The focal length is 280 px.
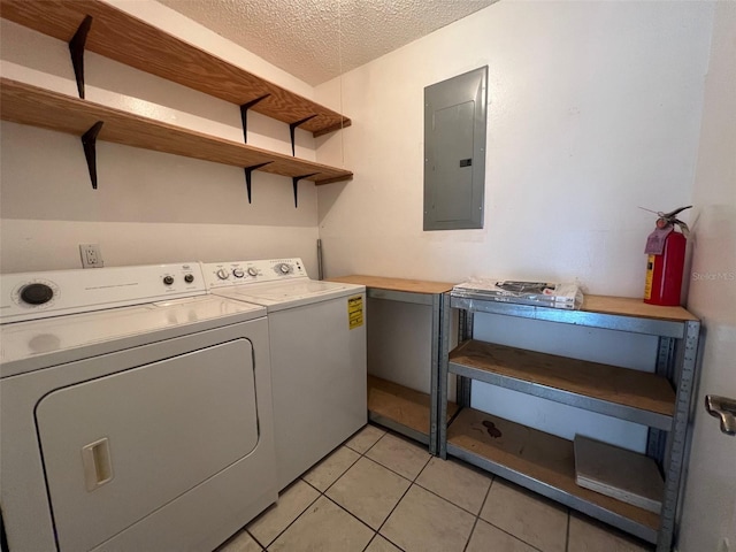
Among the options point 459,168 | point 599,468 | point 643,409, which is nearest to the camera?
point 643,409

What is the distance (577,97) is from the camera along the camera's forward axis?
1.35 m

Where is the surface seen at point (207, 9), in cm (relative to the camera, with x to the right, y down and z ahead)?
(-86, -143, 153)

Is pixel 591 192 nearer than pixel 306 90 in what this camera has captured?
Yes

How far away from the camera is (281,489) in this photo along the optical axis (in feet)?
4.37

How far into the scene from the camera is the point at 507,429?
1.63m

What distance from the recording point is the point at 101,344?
0.78 m

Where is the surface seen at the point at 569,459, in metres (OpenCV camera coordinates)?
(0.99, 0.90, 1.40)

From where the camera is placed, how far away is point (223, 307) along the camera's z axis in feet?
3.86

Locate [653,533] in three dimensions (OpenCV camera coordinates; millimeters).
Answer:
(1044, 939, 1041)

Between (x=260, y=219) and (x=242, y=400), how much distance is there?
1.33 m

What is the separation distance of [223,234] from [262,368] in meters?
1.07

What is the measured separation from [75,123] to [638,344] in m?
2.66

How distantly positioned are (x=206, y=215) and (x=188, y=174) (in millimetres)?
248

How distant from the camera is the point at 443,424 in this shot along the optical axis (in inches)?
59.8

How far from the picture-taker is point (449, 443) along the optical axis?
4.98ft

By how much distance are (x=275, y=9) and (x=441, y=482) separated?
259 centimetres

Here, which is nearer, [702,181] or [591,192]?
[702,181]

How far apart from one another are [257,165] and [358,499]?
6.39ft

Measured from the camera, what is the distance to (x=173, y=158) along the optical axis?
1602 millimetres

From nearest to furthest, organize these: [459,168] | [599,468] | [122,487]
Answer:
[122,487]
[599,468]
[459,168]

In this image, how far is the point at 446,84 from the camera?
5.56 ft
